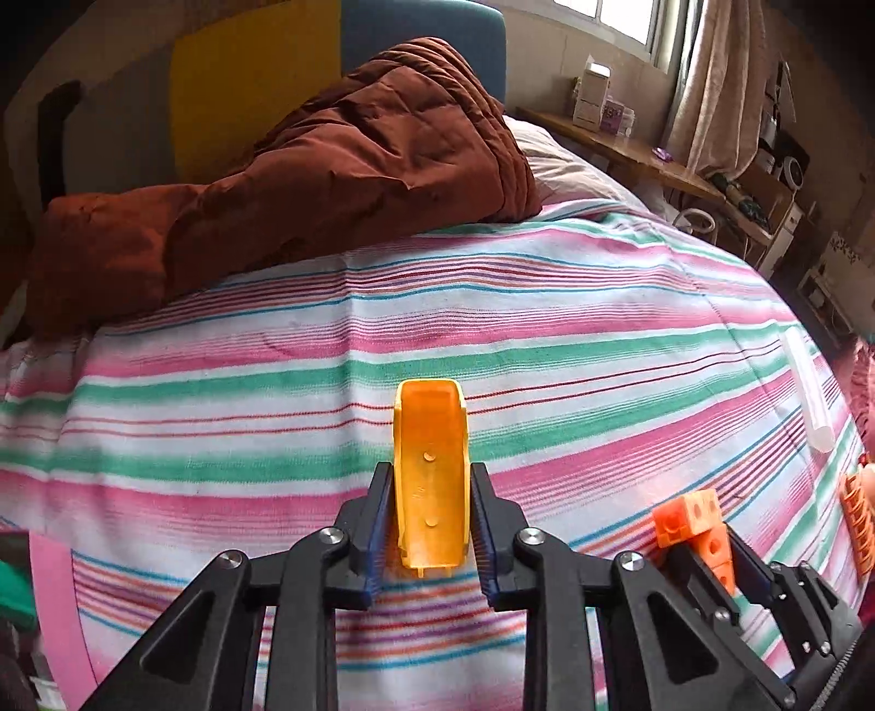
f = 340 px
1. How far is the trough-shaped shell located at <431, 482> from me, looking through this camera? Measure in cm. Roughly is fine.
10 cm
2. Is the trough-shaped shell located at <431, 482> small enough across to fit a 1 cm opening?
no
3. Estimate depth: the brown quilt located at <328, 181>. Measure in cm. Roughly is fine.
18 cm
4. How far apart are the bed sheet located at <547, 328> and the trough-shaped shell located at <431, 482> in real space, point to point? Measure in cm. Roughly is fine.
13 cm
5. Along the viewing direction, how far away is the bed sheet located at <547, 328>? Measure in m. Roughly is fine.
0.19 m
